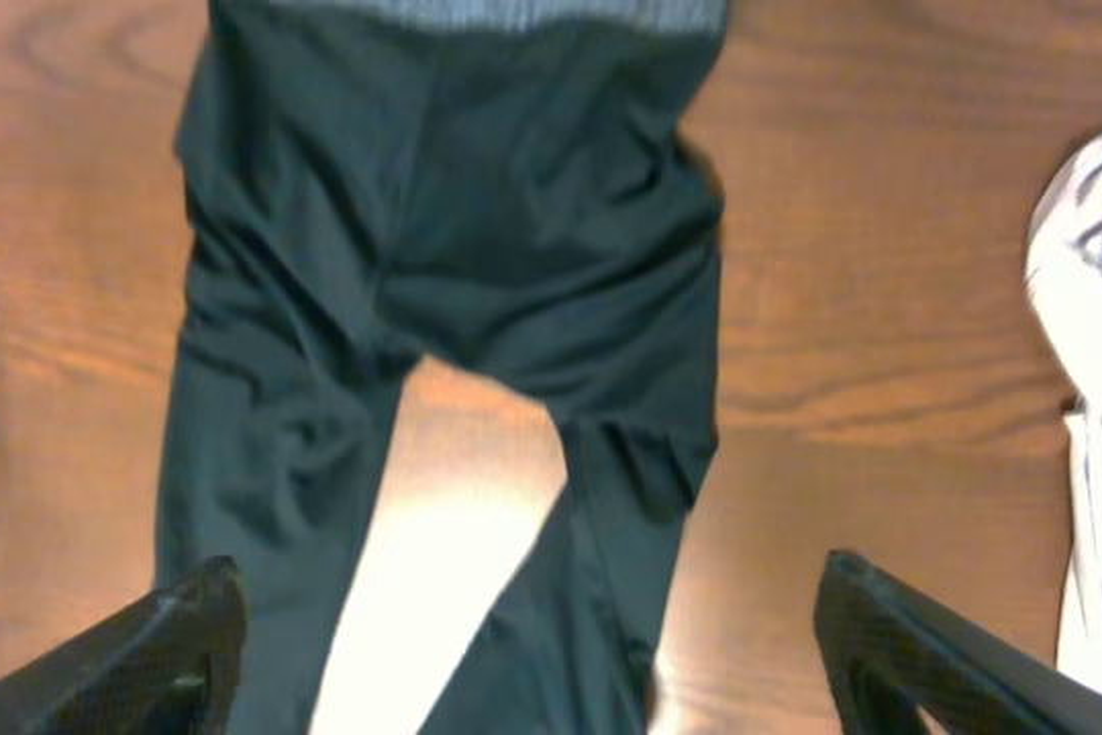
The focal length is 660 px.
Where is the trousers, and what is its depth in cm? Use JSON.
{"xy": [456, 201], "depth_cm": 43.4}
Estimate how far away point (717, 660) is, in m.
0.41
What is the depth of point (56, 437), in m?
0.49
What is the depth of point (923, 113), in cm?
39.2
